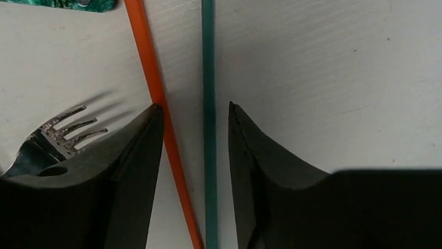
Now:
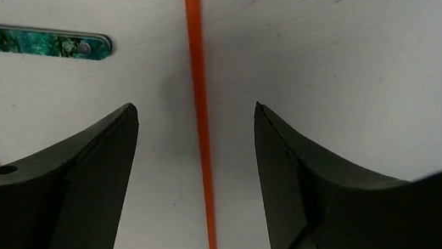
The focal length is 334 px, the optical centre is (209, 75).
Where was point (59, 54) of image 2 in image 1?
[52, 4]
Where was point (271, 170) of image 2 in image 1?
on the gripper
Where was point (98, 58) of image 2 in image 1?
[100, 9]
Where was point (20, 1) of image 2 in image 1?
out of view
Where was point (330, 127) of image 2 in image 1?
[374, 103]
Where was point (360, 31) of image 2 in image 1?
out of view
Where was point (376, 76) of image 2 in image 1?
[434, 41]
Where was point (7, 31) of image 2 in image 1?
out of view
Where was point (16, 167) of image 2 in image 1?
on the gripper
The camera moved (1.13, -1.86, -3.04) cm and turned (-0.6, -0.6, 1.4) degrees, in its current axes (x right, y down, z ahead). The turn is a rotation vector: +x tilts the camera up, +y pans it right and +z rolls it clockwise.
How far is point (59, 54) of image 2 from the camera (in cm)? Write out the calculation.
Same point in image 1: (52, 4)
Lens distortion: small
Without the rotation = (52, 4) rotated by (0.6, 0.6, -1.4) degrees = (54, 5)
Disparity in y = 5 - 54 = -49 px
Pixels from centre = 5 - 75 = -70 px
Depth = (focal length × move down - pixels from centre × move ahead) / disparity = (334 × (-1.86) - (-70) × (-3.04)) / (-49) = (-621.24 - 212.8) / (-49) = -834.04 / (-49) = 17.0 cm
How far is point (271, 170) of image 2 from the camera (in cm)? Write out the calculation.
Same point in image 1: it moves with the camera, so can't triangulate
Depth by eye ≈ 10.9 cm
